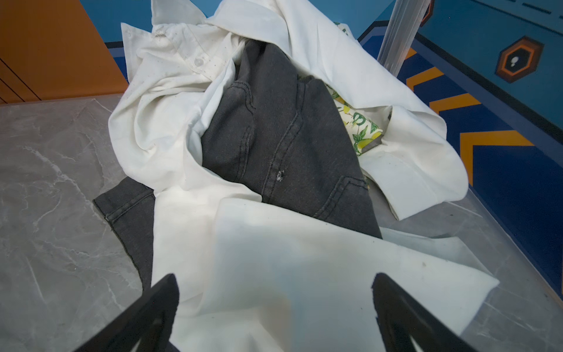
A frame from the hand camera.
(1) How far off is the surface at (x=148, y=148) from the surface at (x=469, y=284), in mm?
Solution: 320 millimetres
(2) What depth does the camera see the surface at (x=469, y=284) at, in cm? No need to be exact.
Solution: 15 centimetres
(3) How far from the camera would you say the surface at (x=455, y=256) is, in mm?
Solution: 199 millimetres
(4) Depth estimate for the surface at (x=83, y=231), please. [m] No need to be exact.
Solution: 0.24 metres
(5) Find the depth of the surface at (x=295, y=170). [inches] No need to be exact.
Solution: 7 inches
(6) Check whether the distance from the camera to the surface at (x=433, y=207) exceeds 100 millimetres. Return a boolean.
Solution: True
